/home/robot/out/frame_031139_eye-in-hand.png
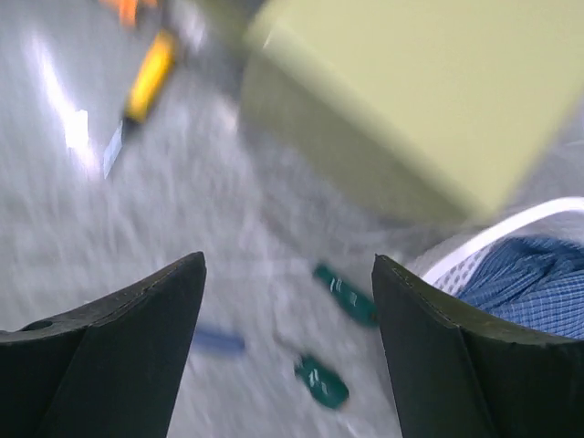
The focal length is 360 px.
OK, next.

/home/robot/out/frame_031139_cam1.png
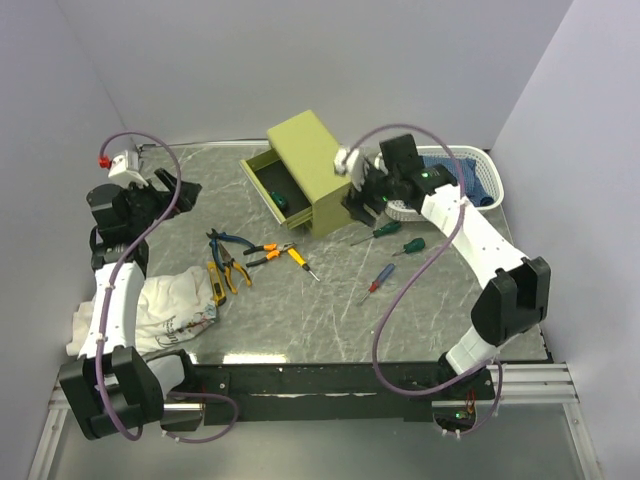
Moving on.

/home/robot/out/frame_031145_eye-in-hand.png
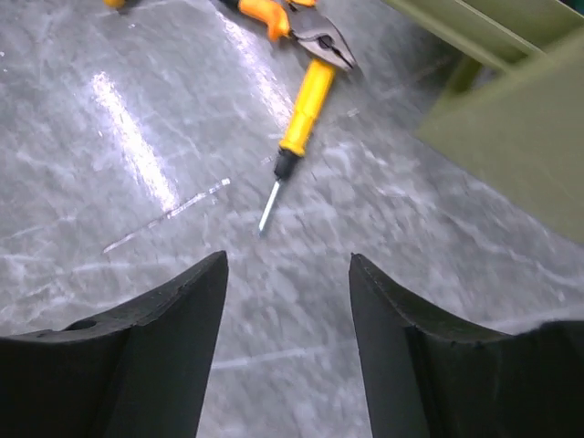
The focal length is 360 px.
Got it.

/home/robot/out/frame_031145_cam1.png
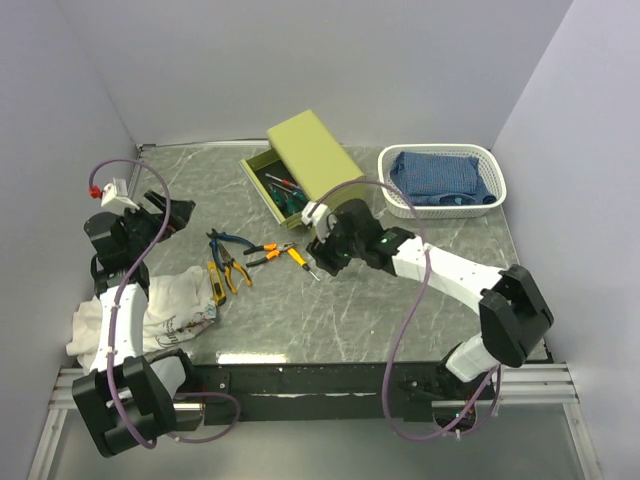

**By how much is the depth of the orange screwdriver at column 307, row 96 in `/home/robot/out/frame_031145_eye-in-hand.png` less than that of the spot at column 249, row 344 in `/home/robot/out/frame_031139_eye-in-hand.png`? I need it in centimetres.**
11.9 centimeters

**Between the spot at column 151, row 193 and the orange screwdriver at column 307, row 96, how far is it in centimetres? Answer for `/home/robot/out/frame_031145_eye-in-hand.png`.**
Approx. 12.7 centimeters

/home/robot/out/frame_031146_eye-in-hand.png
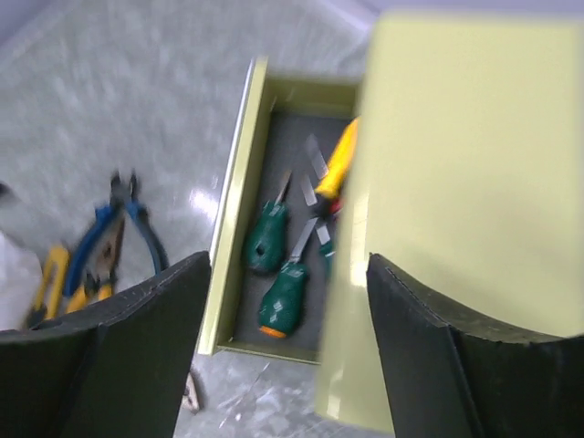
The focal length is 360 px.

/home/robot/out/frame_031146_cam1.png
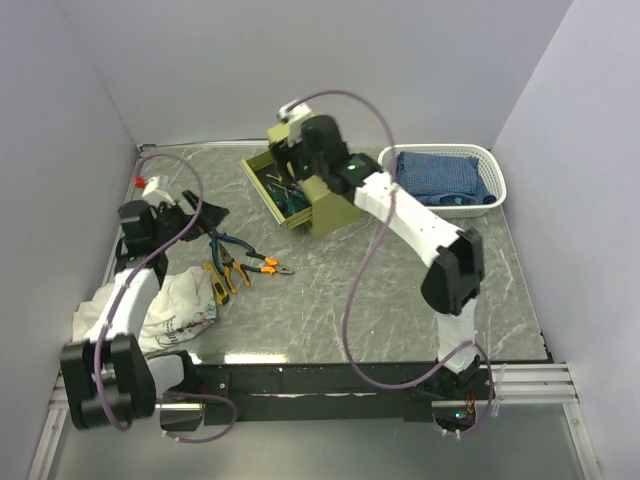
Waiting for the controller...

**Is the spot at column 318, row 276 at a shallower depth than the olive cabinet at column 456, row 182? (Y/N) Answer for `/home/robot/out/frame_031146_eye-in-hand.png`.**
N

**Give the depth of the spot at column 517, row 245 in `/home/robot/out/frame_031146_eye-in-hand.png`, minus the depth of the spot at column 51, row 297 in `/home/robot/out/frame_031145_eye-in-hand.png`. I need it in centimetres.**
-4.5 centimeters

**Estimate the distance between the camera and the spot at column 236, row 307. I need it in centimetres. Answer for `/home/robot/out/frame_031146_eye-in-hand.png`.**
Approx. 31.0 centimeters

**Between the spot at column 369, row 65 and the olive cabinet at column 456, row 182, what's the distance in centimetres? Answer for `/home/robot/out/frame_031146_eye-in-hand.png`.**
Approx. 10.6 centimeters

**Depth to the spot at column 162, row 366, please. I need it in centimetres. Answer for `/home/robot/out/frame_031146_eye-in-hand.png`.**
Approx. 9.8 centimeters

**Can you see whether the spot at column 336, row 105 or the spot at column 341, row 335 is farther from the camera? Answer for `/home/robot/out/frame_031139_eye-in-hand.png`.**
The spot at column 341, row 335

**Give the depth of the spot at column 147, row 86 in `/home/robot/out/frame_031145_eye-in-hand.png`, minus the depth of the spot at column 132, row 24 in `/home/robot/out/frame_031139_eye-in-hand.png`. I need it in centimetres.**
-5.0 centimeters

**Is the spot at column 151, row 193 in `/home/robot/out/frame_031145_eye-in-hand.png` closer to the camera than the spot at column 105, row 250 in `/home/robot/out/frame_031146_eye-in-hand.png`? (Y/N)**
Y

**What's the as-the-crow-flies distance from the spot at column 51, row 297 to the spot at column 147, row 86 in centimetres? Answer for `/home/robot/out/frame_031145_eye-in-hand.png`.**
Approx. 16.4 centimeters

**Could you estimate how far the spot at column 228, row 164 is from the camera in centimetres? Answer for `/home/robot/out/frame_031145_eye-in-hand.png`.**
Approx. 25.4 centimeters

